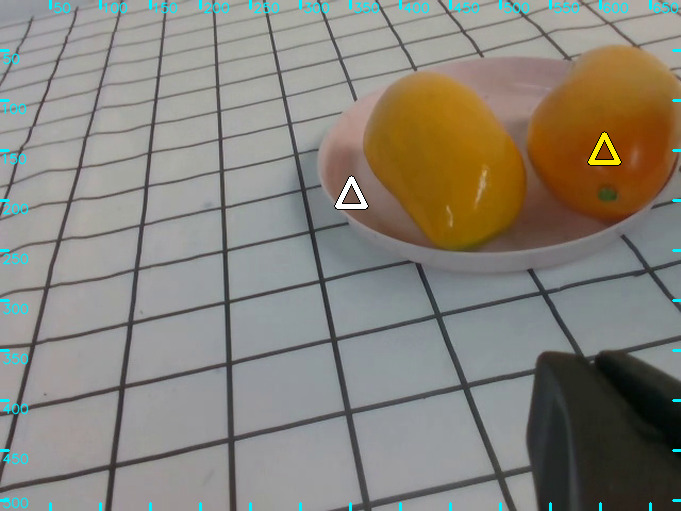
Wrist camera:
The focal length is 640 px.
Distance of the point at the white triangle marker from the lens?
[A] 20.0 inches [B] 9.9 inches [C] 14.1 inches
C
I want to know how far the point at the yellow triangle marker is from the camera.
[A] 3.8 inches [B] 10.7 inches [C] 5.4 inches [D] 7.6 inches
B
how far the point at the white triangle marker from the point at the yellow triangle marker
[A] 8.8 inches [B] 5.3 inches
B
